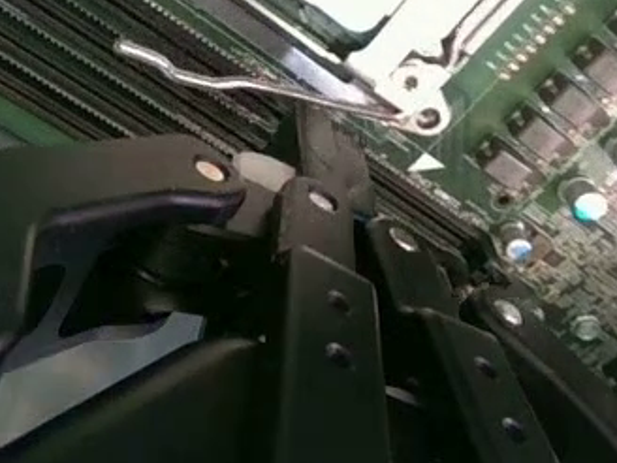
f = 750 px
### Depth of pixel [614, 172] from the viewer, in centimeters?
19.1 centimeters

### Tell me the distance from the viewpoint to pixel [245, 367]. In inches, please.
3.5 inches

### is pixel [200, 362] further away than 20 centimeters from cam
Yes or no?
no

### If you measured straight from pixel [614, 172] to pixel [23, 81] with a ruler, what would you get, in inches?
5.7 inches

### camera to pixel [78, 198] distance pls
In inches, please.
3.7 inches

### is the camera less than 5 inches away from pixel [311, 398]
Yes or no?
yes

